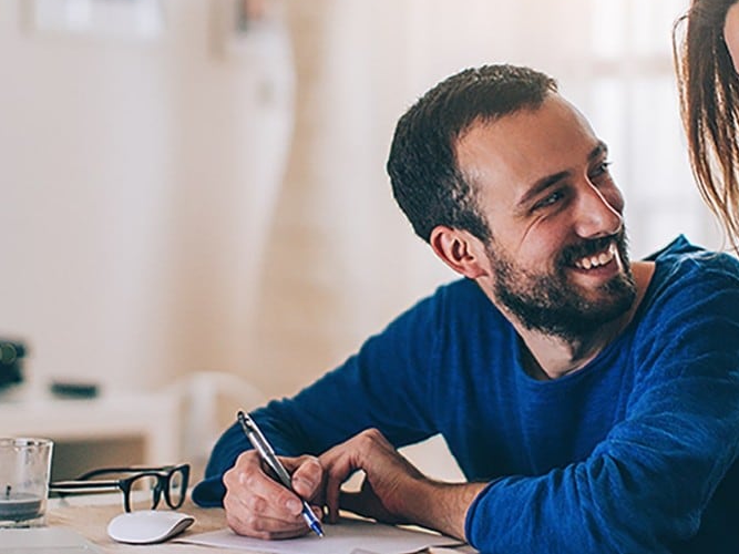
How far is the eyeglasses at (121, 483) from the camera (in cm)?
161.2
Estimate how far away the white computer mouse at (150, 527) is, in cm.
141.6
